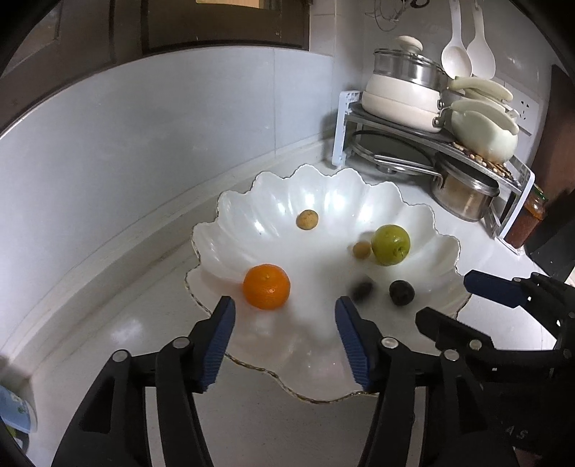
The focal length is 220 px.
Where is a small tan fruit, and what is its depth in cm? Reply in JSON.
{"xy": [307, 218], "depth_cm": 28.0}
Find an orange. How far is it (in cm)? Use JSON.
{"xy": [265, 286], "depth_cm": 19.5}
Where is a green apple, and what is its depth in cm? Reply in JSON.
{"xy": [391, 245], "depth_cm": 22.6}
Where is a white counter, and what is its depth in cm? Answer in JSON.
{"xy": [143, 324], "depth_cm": 19.8}
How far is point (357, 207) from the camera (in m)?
0.30
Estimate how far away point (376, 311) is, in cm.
21.0
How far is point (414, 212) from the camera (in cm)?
25.1
